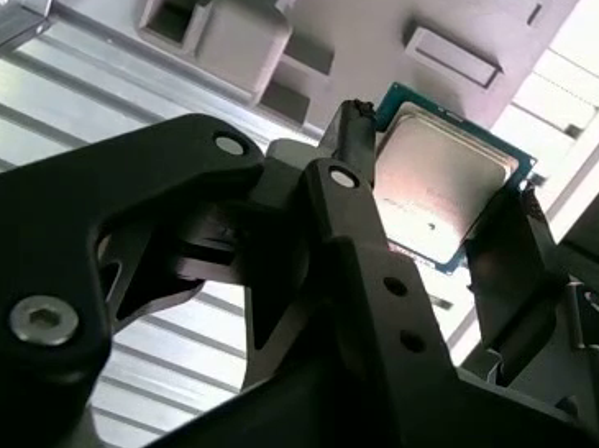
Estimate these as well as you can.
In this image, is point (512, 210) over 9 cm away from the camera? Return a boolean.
true
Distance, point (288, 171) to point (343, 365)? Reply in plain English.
About 4.9 cm.
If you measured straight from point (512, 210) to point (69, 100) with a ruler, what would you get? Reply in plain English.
That's roughly 35.2 cm.
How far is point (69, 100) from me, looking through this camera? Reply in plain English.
I'd say 42.9 cm.
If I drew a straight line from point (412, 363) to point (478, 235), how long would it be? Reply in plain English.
Looks like 8.0 cm.
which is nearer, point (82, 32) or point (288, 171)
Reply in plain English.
Point (288, 171) is closer.
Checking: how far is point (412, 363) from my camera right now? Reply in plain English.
Roughly 7.7 cm.
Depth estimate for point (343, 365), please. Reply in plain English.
Roughly 8.2 cm.
